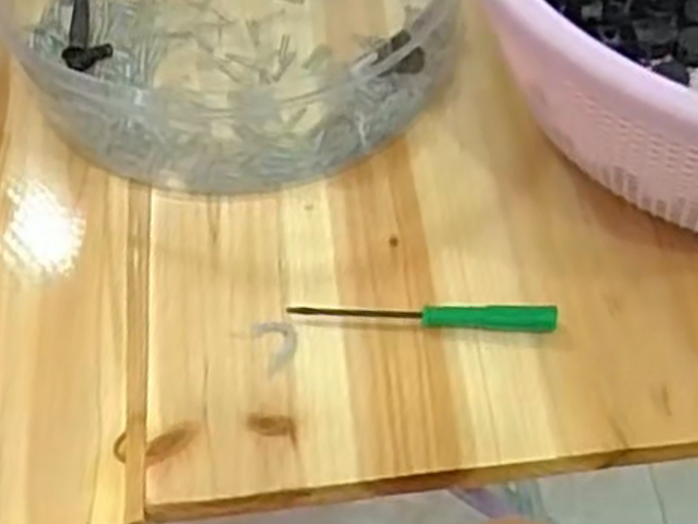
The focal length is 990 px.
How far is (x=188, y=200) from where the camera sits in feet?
1.345

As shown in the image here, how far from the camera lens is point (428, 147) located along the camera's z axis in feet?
1.366

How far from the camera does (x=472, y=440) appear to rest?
1.108 feet

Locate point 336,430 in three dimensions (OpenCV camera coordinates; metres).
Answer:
(-0.004, 0.059, 0.343)

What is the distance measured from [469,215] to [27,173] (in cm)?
18.4

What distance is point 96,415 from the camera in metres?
0.356

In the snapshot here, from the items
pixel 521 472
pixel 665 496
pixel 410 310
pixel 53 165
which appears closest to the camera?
pixel 521 472

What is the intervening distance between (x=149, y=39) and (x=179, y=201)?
0.295ft

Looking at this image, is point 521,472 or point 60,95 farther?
point 60,95

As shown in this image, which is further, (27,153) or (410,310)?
(27,153)

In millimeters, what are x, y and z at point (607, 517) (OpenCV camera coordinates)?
(300, 297, 1123)

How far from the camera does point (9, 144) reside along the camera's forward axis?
43.3cm

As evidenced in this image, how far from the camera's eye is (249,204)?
40.6 cm

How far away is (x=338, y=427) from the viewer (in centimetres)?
34.4

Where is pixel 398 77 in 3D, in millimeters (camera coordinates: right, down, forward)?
(21, -78, 424)

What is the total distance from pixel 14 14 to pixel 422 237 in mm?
229

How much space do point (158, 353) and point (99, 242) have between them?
59 millimetres

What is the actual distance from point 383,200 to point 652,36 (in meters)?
0.139

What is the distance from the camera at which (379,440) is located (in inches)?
13.38

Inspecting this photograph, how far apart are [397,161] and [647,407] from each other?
0.146 m

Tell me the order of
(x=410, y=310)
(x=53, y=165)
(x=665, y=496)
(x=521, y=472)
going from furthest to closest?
(x=665, y=496), (x=53, y=165), (x=410, y=310), (x=521, y=472)

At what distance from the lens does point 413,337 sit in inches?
14.32

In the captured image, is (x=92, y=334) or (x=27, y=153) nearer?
(x=92, y=334)
